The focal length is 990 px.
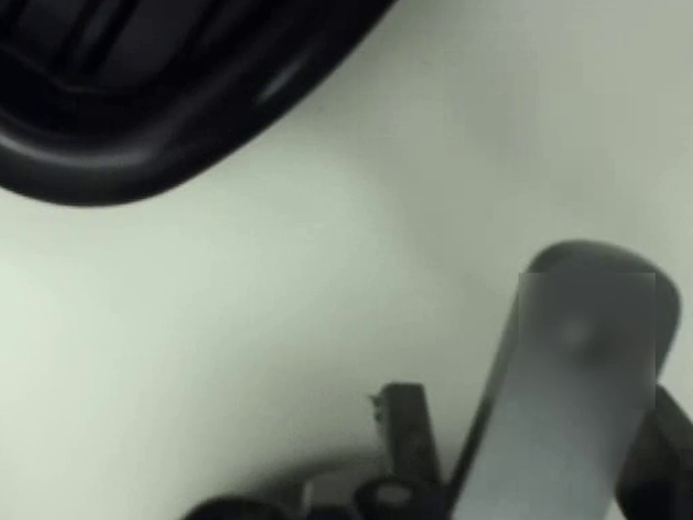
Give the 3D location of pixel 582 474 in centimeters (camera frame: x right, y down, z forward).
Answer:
(3.5, 3.2, 14.4)

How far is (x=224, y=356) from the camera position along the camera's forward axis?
0.220m

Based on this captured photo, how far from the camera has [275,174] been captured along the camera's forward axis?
20.6 cm

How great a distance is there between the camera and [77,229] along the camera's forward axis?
20.9cm

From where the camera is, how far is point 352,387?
0.224 m

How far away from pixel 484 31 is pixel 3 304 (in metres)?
0.117

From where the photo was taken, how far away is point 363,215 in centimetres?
21.0

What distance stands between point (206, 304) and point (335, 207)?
0.036 meters

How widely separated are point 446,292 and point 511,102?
43 millimetres

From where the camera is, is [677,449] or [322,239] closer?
[677,449]

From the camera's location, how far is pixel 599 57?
20.2cm

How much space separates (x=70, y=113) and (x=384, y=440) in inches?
3.52

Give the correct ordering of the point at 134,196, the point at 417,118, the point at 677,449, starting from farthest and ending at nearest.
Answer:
the point at 417,118, the point at 134,196, the point at 677,449

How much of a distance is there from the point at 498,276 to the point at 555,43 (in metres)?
0.050

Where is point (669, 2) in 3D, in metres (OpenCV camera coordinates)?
(0.064, -0.051, 0.199)

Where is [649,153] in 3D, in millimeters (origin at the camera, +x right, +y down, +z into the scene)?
(63, -22, 209)

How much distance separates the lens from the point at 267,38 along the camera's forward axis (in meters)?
0.170

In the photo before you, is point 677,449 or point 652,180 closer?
point 677,449

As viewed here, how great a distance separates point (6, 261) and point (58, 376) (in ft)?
0.094

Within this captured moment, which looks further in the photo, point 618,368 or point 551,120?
point 551,120

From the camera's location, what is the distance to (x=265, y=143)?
0.204m

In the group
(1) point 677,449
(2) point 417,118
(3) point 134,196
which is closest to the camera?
(1) point 677,449

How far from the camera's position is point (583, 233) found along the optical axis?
21.4 cm
